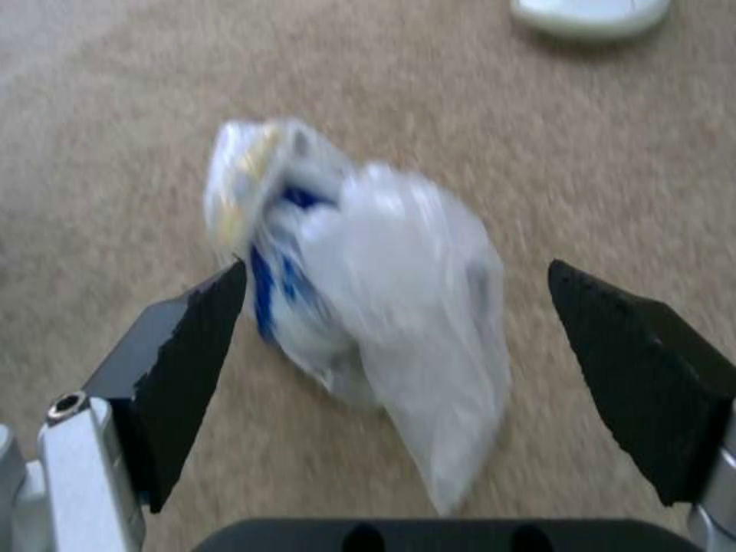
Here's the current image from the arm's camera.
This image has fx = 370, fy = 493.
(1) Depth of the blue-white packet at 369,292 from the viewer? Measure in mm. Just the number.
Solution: 129
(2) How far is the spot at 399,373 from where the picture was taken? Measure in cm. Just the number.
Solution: 13.0
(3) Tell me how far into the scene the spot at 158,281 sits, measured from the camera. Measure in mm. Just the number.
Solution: 205
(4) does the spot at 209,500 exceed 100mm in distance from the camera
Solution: yes
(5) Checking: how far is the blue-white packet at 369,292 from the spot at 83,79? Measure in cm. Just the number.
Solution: 38.2
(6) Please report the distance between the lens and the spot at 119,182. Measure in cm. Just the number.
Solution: 25.7
